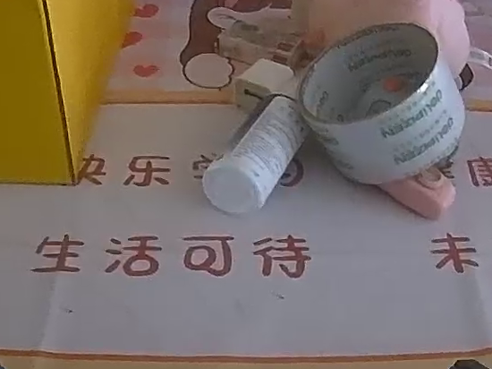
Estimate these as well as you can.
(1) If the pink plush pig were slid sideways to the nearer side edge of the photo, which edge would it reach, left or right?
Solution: right
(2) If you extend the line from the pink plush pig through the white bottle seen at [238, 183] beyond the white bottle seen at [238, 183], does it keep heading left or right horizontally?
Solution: left
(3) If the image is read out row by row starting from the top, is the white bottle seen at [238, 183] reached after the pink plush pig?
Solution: yes
